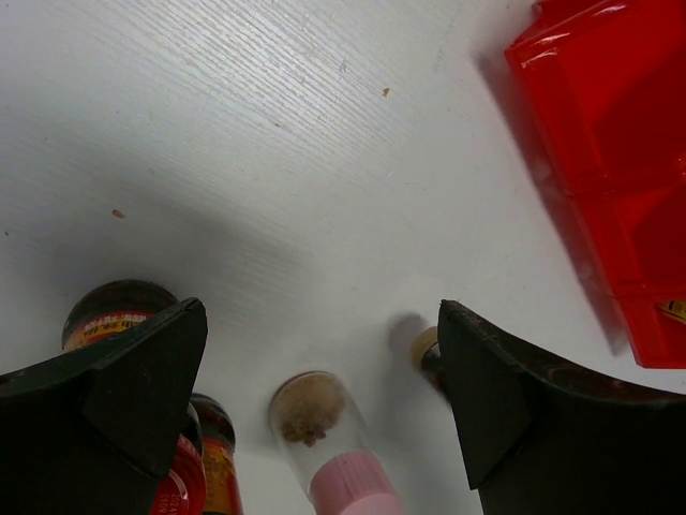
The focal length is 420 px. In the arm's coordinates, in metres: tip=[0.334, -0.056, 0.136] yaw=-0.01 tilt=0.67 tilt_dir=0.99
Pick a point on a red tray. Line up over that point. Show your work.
Red tray: at (598, 67)
Going straight down, the gripper lands at: (247, 226)
Error right in the image: about 0.259 m
Error up in the image: about 0.099 m
Image right, in the arm's axes = (cos(yaw), sin(yaw)) = (cos(-0.01), sin(-0.01)) = (1.000, -0.010)
Image up, in the arm's axes = (-sin(yaw), cos(yaw)) = (0.010, 1.000)
Move = error right * image right + error up * image up = 0.259 * (1.000, -0.010) + 0.099 * (0.010, 1.000) = (0.260, 0.096) m
New position = tip + move = (0.334, -0.056) + (0.260, 0.096) = (0.594, 0.040) m
Distance to move = sqrt(0.260^2 + 0.096^2) = 0.277 m
Lined up to begin with (within 0.02 m)? 0.277 >= 0.02, so no
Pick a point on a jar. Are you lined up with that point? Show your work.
Jar: at (315, 418)
Going straight down, the gripper lands at: (247, 226)
Error right in the image: about 0.029 m
Error up in the image: about -0.125 m
Image right, in the arm's axes = (cos(yaw), sin(yaw)) = (cos(-0.01), sin(-0.01)) = (1.000, -0.010)
Image up, in the arm's axes = (-sin(yaw), cos(yaw)) = (0.010, 1.000)
Move = error right * image right + error up * image up = 0.029 * (1.000, -0.010) + (-0.125) * (0.010, 1.000) = (0.028, -0.125) m
New position = tip + move = (0.334, -0.056) + (0.028, -0.125) = (0.362, -0.181) m
Distance to move = sqrt(0.028^2 + (-0.125)^2) = 0.128 m
Lined up (within 0.02 m)? 0.128 >= 0.02, so no
